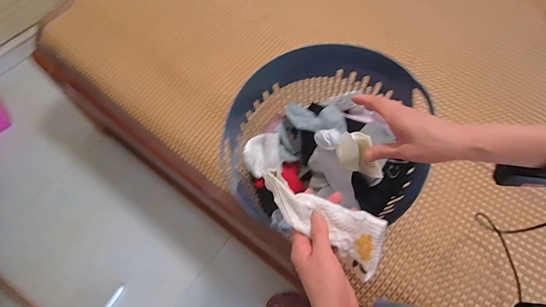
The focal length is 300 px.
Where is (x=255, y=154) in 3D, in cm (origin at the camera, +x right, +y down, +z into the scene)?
(-3.7, 0.2, 63.5)

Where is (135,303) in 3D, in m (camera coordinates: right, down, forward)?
(-0.519, 0.565, 1.128)

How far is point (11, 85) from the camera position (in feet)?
5.39

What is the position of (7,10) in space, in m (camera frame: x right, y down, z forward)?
(-1.428, -0.767, 1.608)

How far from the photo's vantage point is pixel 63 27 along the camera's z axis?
1.05 meters

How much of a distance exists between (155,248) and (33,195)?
27.02 inches

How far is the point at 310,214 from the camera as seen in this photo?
355 mm

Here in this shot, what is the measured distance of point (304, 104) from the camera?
70.5 centimetres

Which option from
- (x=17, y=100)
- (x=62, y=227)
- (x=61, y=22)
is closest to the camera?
(x=61, y=22)

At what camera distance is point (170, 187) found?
1.32 meters

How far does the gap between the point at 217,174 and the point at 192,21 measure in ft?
1.93

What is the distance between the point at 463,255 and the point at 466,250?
13 millimetres

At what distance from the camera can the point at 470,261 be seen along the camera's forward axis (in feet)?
2.27

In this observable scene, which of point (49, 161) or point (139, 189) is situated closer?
point (139, 189)

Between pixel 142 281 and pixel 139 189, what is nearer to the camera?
pixel 142 281

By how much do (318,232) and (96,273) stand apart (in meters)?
1.19

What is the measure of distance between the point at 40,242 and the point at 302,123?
4.202 ft

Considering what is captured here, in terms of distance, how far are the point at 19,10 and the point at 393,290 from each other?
7.315 feet

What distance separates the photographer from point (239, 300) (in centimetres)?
121.3

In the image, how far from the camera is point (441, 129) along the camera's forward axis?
347 mm

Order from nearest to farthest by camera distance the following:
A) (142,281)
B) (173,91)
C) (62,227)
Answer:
(173,91)
(142,281)
(62,227)

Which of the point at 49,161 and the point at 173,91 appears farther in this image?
the point at 49,161

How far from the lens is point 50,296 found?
1.12 m
